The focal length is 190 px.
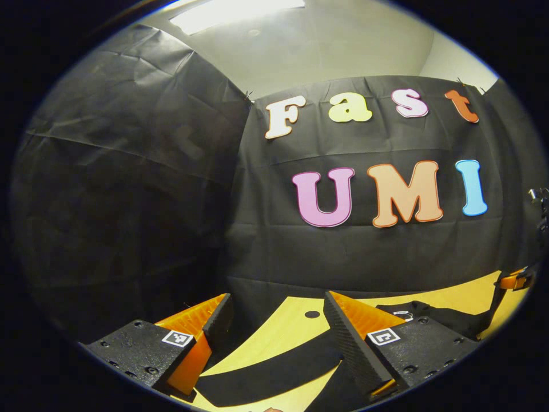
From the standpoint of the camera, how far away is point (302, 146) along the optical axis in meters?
0.90

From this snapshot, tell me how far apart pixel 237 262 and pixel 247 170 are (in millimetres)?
612

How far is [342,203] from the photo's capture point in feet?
2.50

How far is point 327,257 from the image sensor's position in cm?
77.2

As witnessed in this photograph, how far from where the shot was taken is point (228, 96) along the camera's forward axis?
0.84 m

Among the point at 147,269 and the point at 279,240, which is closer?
the point at 147,269

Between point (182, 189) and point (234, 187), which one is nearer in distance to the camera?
point (182, 189)

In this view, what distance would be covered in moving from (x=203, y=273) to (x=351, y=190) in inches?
31.48

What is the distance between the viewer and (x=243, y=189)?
1.03 m

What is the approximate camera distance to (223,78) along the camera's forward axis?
2.465ft

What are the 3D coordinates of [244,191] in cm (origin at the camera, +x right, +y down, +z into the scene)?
(-17.3, -9.5, 102.8)

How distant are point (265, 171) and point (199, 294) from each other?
0.81 meters

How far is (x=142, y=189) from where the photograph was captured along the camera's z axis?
1.418 ft

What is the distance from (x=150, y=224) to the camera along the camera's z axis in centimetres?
47.0

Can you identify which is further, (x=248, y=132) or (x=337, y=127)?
(x=248, y=132)

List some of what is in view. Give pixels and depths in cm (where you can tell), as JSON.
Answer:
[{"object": "flat sleeve", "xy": [267, 375]}, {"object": "table", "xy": [290, 332], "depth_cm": 40.2}]

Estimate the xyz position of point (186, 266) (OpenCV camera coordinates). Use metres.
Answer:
(-0.357, 0.273, 0.629)

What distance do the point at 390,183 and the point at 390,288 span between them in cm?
52.3
